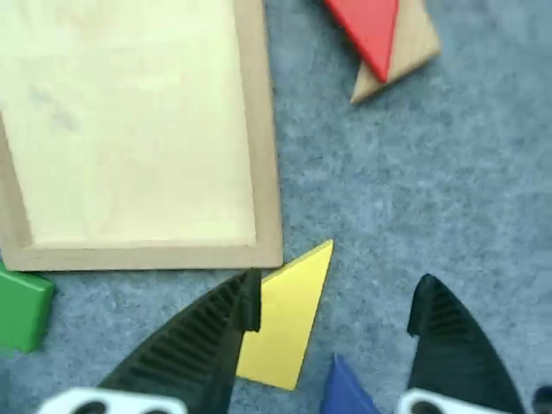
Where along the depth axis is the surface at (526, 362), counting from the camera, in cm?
The surface at (526, 362) sits about 16.8 cm away.

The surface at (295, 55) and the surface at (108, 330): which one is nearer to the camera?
The surface at (295, 55) is closest.

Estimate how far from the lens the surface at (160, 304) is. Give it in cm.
I'd say 17.7 cm.

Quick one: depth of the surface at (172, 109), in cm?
Roughly 15.1 cm from the viewpoint.

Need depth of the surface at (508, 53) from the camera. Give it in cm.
Estimated at 13.7 cm.

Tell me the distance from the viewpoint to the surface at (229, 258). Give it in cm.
It's roughly 16.0 cm from the lens.

